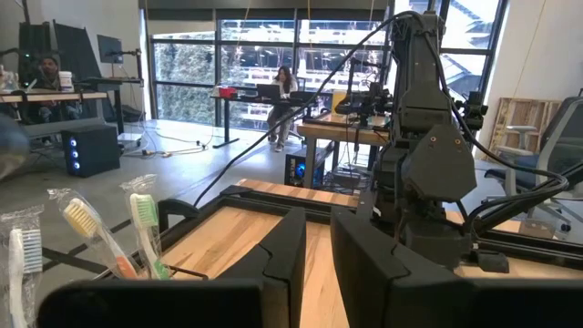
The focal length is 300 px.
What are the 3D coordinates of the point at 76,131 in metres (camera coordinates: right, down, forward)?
(-2.207, -0.358, 2.976)

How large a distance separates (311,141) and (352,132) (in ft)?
0.87

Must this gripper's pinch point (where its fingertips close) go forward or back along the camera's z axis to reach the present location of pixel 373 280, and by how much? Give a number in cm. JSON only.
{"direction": "back", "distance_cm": 4.3}

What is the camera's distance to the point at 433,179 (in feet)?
0.95

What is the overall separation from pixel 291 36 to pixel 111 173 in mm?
3028

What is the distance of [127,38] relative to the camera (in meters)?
4.69

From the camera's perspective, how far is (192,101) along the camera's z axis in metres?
5.08

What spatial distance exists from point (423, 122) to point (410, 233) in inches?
5.65

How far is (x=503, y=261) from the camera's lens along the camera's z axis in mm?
335

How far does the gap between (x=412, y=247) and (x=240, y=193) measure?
477 mm

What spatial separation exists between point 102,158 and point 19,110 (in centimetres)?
80.4

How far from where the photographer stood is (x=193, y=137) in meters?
4.64

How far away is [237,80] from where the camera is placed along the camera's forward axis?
4780 millimetres

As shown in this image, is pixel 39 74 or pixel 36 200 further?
pixel 39 74

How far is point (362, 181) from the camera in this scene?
2.65m

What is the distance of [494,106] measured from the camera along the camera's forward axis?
3809mm

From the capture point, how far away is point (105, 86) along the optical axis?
3.60 metres

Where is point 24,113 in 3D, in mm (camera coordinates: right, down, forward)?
(-2609, -517, 2825)

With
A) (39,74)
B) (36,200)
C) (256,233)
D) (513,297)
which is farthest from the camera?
(39,74)

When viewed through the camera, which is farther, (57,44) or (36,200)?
(57,44)

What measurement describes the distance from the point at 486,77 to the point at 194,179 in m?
3.92

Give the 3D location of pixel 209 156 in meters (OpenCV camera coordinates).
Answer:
(-1.129, -0.141, 3.950)

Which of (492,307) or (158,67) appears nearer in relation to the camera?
(492,307)

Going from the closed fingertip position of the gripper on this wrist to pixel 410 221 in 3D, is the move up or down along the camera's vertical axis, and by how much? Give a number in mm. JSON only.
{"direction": "down", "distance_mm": 44}

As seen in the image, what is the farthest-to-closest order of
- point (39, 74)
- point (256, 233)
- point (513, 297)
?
point (39, 74)
point (256, 233)
point (513, 297)

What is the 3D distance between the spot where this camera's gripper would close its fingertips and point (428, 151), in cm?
23.0

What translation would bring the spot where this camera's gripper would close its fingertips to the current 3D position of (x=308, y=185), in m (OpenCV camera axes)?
(0.088, 0.103, 1.827)
